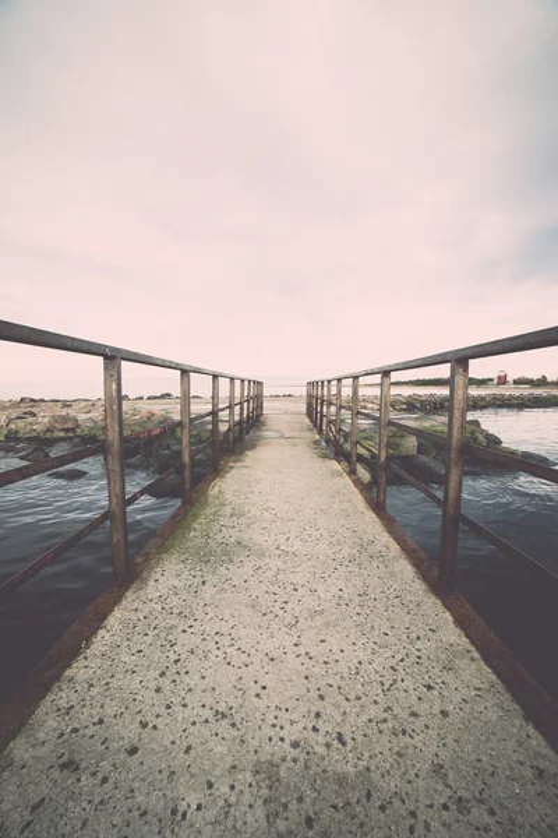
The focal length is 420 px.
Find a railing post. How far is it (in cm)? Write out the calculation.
Pixel: (452, 472)
Edge pixels: (447, 590), (461, 361)
Apparent span = sqrt((461 - 447)^2 + (590 - 361)^2) = 229 px
Actual span: about 98.0 cm
Depth = focal length * actual span / apparent span = 420 * 98.0 / 229 = 179.7 cm
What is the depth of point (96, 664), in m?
1.49
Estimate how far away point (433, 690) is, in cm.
141.6
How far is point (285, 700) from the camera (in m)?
1.39
